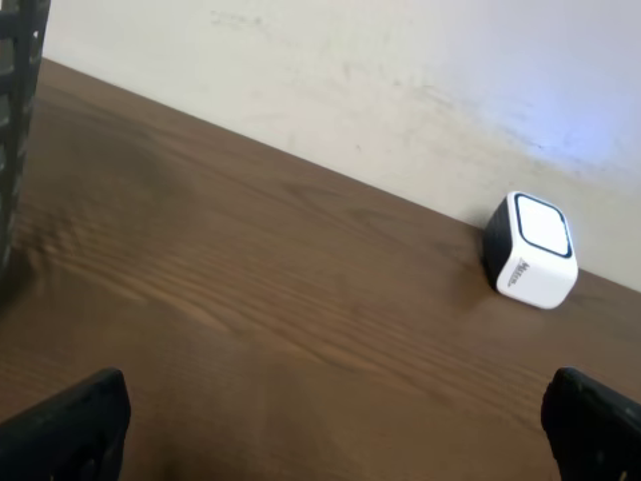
**Check which of point (472,279) and point (541,460) is farther from the camera.**
point (472,279)

**Which of the two, point (282,211) or point (107,197), is further from the camera?**
point (282,211)

**Depth of point (564,197) from the viewer (cm)? Just the number.**
60.1

**Depth of point (461,326) from the viewer (cm)? Just the number.**
42.5

**Distance from camera to point (194,360): does it exceed 42 cm? (yes/no)**
No

